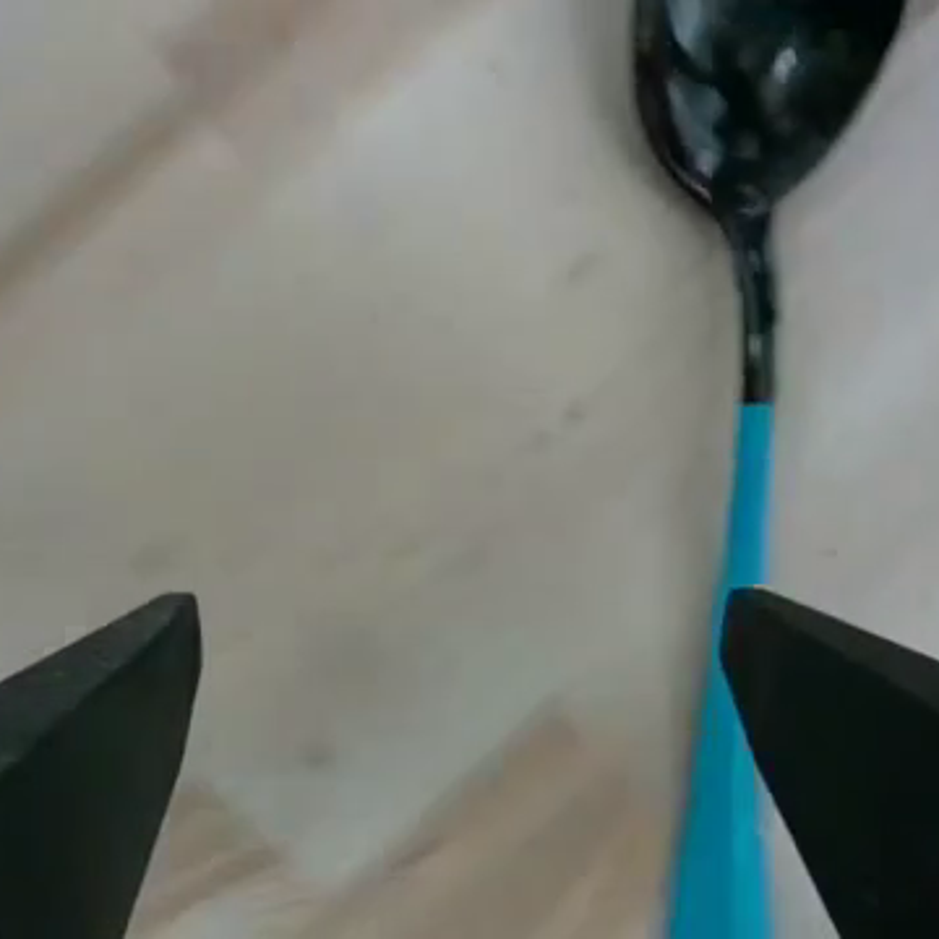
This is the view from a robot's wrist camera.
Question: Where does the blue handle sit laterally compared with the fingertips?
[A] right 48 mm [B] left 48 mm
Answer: [A] right 48 mm

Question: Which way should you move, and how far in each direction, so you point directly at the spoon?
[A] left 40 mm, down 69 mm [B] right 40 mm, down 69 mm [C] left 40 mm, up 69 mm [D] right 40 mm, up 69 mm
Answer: [D] right 40 mm, up 69 mm

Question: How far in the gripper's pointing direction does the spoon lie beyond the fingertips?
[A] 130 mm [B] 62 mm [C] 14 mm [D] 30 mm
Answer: [D] 30 mm

